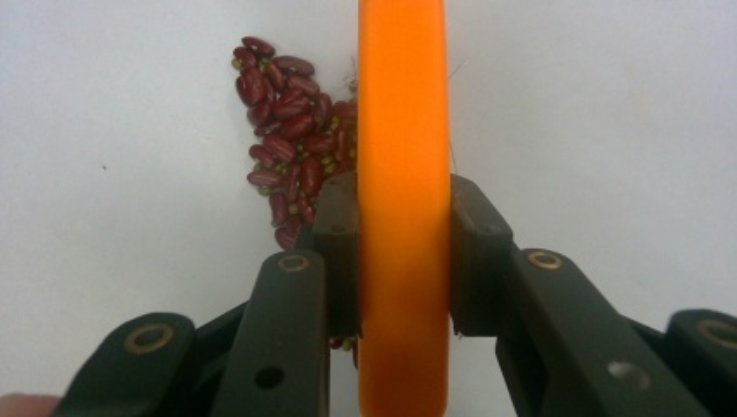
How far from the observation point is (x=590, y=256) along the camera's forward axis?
0.163m

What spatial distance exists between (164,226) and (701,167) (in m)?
0.236

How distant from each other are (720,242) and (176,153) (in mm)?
240

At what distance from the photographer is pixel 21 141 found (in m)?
0.161

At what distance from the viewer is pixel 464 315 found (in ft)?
0.265

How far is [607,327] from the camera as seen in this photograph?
5.5 cm

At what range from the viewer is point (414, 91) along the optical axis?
0.253ft

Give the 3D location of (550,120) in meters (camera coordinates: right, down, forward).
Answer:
(0.081, -0.039, 0.167)

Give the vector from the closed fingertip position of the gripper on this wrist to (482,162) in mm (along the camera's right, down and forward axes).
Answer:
(41, -26, 52)

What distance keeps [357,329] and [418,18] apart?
6.4cm

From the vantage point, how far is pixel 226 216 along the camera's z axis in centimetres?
16.0

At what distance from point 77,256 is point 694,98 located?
27.9 centimetres

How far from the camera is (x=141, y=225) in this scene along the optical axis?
15.9 centimetres

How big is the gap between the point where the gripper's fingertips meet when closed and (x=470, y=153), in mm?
70

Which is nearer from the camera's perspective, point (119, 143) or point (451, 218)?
point (451, 218)

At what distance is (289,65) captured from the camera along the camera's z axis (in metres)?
0.161

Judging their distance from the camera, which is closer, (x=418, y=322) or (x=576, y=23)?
(x=418, y=322)

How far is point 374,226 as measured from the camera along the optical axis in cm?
8.5

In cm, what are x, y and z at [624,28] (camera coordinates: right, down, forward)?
(11.7, -8.2, 17.1)

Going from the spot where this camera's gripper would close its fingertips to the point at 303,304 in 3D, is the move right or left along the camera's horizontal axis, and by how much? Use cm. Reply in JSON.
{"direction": "left", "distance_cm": 1.9}

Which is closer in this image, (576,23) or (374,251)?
(374,251)

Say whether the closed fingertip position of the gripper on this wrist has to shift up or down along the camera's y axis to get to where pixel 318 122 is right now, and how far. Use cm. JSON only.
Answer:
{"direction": "up", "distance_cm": 4.3}

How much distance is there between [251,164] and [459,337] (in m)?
0.116

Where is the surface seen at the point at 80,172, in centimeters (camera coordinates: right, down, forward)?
(-12.3, -1.5, 16.0)

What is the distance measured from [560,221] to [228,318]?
0.145 meters
